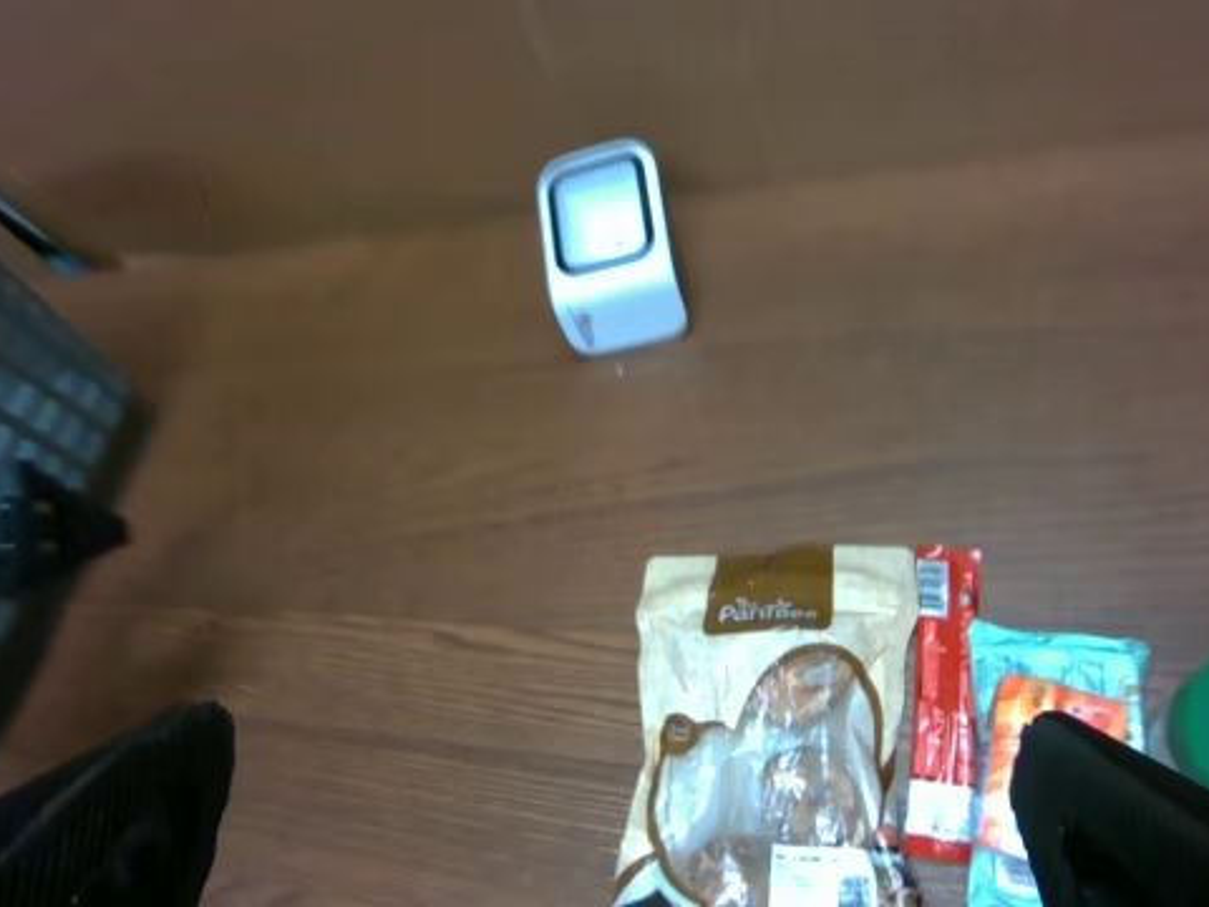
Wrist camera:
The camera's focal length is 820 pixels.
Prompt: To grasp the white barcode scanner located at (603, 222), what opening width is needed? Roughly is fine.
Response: The white barcode scanner located at (603, 222): about 0.09m.

